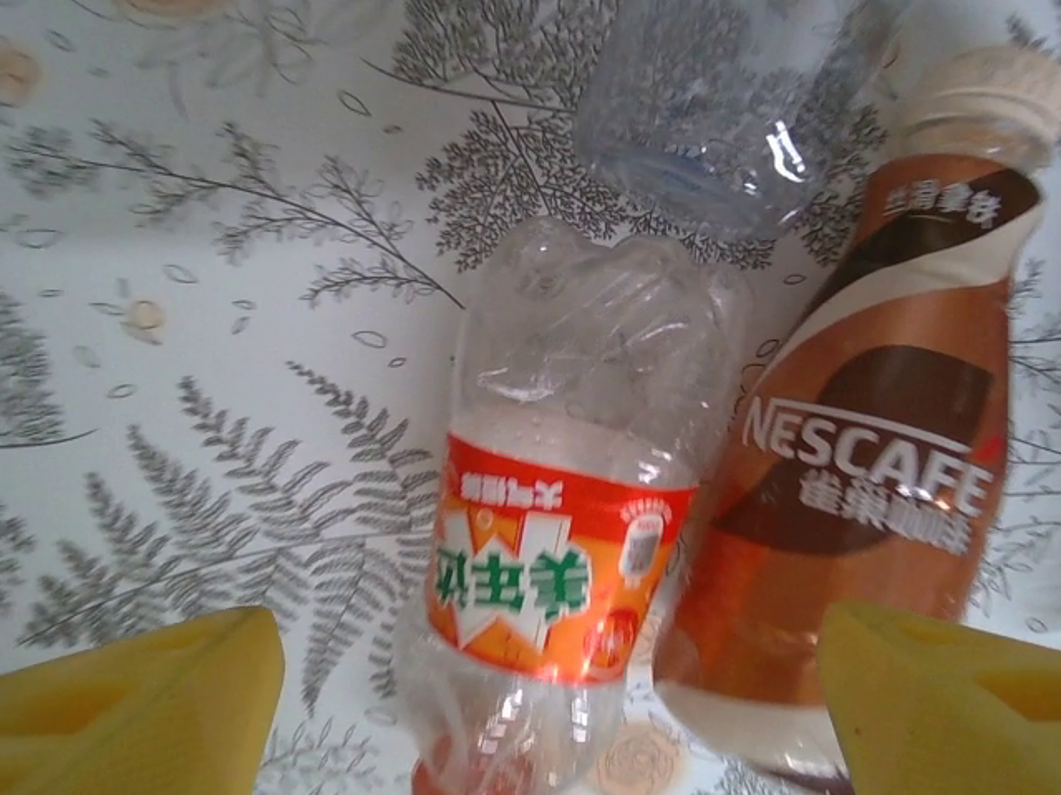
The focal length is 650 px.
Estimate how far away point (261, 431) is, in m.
0.174
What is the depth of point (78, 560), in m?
0.177
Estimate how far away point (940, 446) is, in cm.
12.4
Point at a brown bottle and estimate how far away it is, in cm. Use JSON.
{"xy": [856, 489], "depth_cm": 12.5}
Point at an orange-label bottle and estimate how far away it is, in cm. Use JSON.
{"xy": [551, 555], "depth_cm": 12.2}
